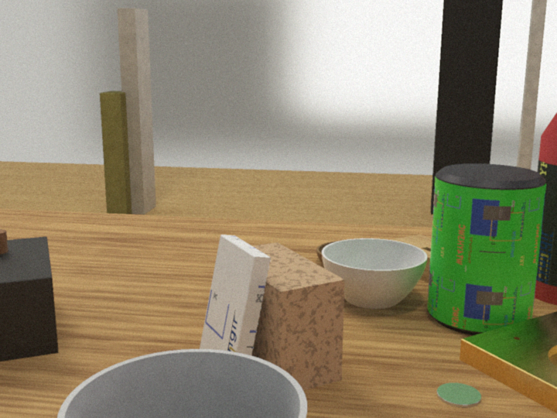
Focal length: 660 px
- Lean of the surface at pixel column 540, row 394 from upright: 0°
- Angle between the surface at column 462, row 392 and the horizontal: 0°
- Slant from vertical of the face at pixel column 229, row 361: 4°
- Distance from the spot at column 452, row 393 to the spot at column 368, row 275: 12 cm
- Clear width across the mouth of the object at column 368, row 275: 8 cm
